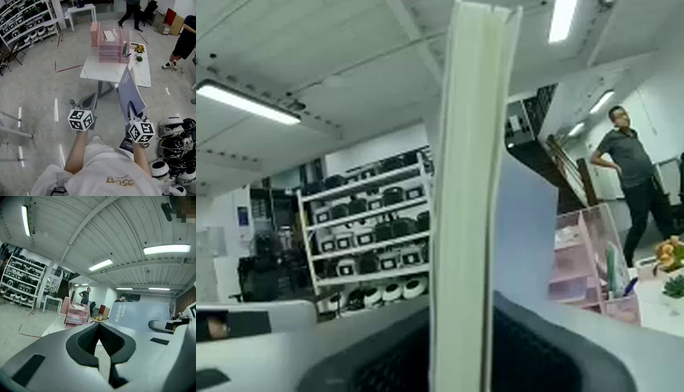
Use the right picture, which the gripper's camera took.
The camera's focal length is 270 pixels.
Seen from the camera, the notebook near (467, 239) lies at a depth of 8.6 cm.
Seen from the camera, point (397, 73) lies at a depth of 302.1 cm.
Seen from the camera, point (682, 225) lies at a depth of 273.4 cm.
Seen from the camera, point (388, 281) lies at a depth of 372.5 cm.
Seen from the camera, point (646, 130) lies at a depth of 378.8 cm.
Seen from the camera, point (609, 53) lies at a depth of 317.6 cm.
